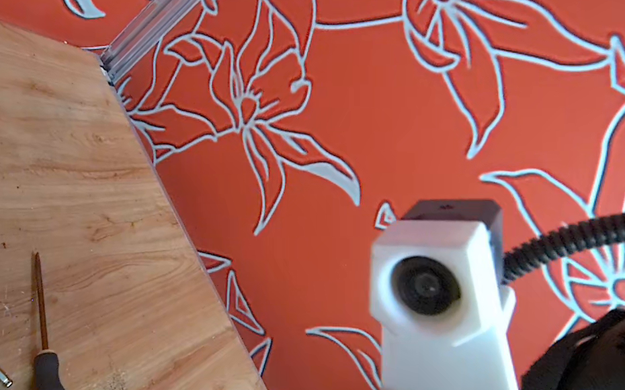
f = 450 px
Input: Which of the spot at [73, 274] or the spot at [249, 190] is the shorter distance from the camera?
1) the spot at [249, 190] 2) the spot at [73, 274]
Output: 2)
Input: Where along the depth axis is the spot at [174, 339], counting from the camera?
1) 0.512 m 2) 0.315 m
Output: 1)
Input: Looking at this photo, what's the depth of the spot at [187, 243]?
1) 0.646 m 2) 1.119 m 3) 0.373 m 4) 0.215 m
Output: 1)
Input: Not the pixel distance, the real one: how far is the spot at [256, 276] from the spot at [187, 243]?
1) 0.541 m 2) 0.127 m 3) 0.061 m 4) 0.262 m
Output: 2)
